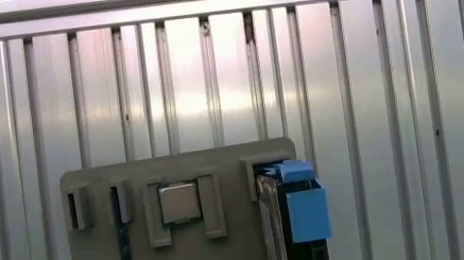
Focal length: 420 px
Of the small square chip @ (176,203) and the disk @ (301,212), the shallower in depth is the disk.
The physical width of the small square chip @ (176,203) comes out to 3.3 cm.
